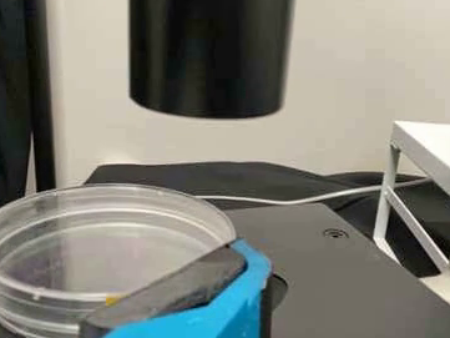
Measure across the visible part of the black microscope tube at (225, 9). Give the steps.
True size ~ 3.8 cm
Edge pixels: (130, 9), (292, 9)
Size in the image = 292 - 130 = 162 px
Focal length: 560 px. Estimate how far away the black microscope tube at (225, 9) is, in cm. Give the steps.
Depth = focal length * true size / size in the image = 560 * 3.8 / 162 = 13.1 cm
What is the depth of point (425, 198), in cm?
49.0
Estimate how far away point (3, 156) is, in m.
0.737
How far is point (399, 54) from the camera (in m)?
0.712
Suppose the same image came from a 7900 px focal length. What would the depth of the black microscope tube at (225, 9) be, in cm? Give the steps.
Depth = focal length * true size / size in the image = 7900 * 3.8 / 162 = 185.3 cm
